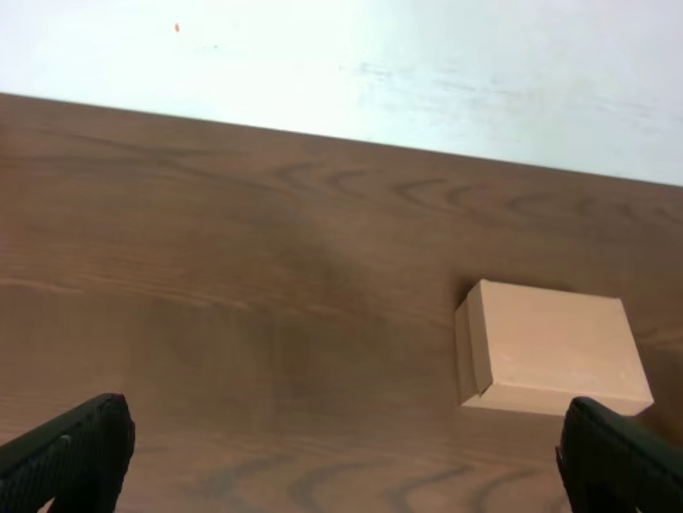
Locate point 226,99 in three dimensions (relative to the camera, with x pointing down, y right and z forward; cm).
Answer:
(-26.5, -19.3, 77.8)

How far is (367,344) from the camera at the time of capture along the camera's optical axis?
2.070 feet

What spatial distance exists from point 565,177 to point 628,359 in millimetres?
421

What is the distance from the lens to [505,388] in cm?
52.3

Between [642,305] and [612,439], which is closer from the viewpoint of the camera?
[612,439]

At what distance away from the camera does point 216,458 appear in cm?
53.0

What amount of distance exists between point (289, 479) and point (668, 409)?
528 mm

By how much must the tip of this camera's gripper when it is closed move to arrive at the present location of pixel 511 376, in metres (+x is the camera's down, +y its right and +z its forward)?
(0.101, 0.191, 0.420)

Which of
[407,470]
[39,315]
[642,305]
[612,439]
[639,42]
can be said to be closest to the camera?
[612,439]

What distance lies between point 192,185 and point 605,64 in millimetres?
659

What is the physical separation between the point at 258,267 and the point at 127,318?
18.6cm

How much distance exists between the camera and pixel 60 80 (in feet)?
2.502

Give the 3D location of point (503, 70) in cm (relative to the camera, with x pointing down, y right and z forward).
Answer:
(-28.5, 24.8, 70.5)

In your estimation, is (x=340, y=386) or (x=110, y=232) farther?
(x=110, y=232)

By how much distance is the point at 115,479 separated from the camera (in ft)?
0.299

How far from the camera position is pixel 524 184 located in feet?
2.744

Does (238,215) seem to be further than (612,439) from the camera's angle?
Yes

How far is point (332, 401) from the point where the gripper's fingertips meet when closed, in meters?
0.509

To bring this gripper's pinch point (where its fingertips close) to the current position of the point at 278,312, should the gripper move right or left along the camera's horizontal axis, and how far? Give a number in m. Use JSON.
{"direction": "left", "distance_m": 0.086}

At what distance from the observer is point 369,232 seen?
733mm

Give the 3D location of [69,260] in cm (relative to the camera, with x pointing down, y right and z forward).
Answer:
(0.5, -37.8, 63.8)

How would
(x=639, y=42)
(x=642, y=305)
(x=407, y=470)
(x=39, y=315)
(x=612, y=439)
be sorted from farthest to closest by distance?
(x=642, y=305) > (x=639, y=42) > (x=39, y=315) > (x=407, y=470) > (x=612, y=439)

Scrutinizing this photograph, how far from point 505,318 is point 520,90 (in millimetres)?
393

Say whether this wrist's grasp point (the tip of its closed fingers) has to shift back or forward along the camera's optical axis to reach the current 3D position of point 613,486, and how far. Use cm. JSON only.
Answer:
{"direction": "back", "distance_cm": 1.8}

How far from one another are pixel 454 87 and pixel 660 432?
0.578m

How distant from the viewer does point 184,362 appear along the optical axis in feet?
1.914

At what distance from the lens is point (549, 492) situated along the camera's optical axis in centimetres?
55.7
